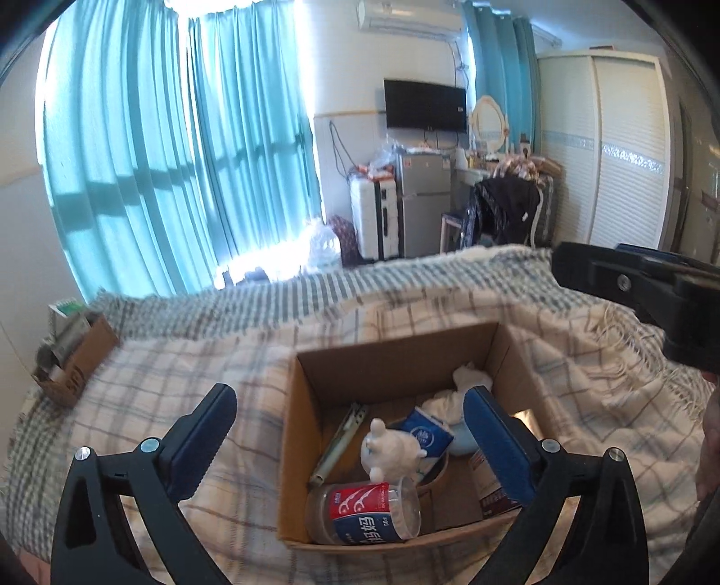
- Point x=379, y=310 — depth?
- Its depth is about 17.1 in.
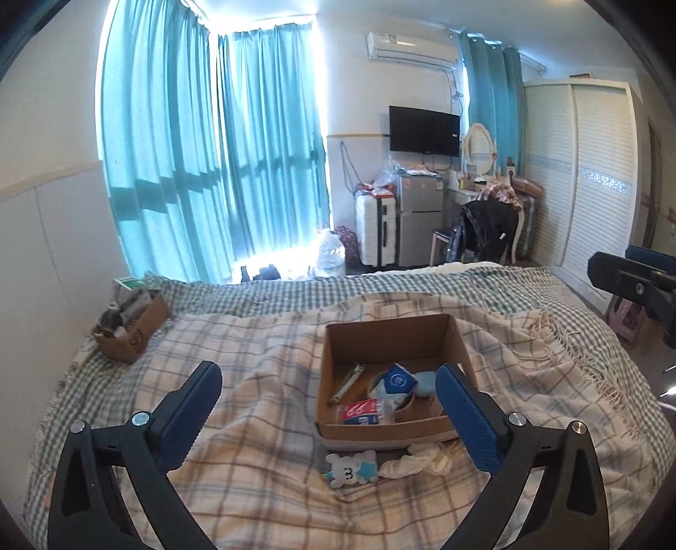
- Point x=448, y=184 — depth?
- Its depth is about 85.4 in.
